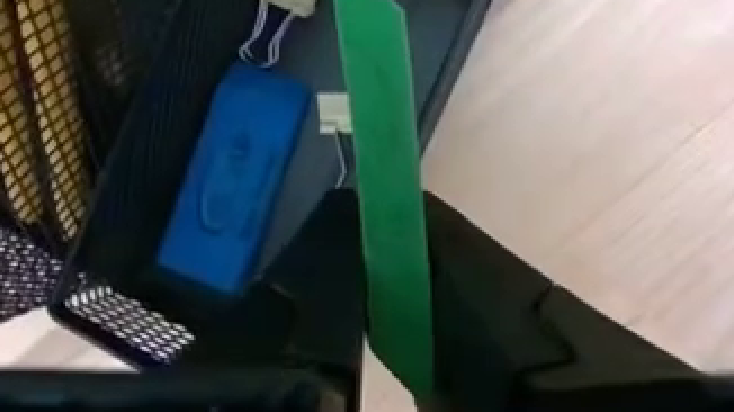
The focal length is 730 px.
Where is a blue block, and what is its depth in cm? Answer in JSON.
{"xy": [210, 246], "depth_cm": 16.3}
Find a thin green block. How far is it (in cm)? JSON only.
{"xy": [377, 102], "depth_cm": 8.0}
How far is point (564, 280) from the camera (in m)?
0.16
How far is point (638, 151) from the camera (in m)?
0.16
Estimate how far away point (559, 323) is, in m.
0.07
